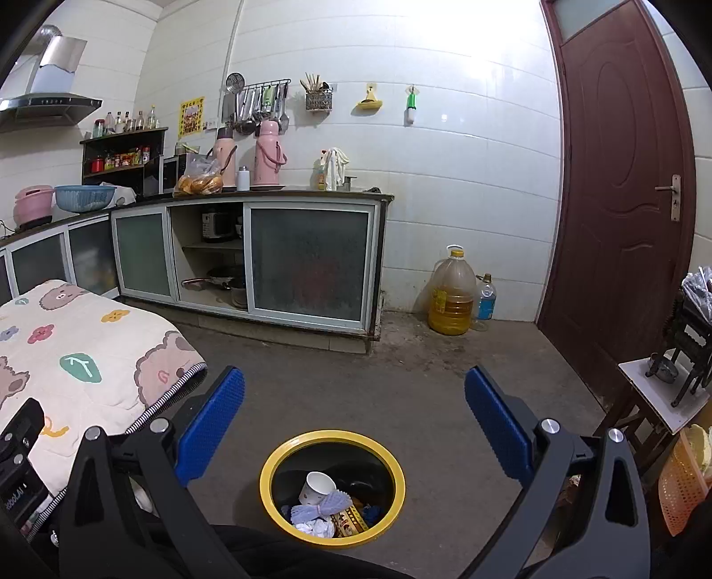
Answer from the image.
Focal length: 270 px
Distance from camera: which is greater, the yellow wrapper or pixel (358,330)? Pixel (358,330).
Locate a white paper cup and estimate the distance from the camera (feet). (318,487), 1.7 ft
Is pixel (274,277) located more distant from the camera compared to the yellow-rimmed black trash bin? Yes or no? Yes.
Any oil jug in view? Yes or no? Yes.
